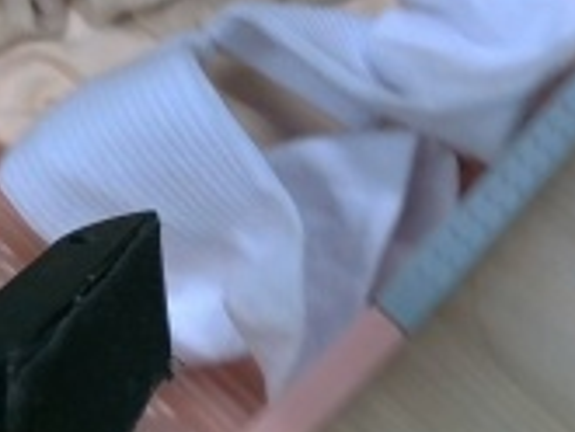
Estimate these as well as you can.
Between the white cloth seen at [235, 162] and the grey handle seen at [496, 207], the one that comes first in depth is the grey handle.
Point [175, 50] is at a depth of 22.6 centimeters.
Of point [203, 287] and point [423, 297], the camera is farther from point [203, 287].
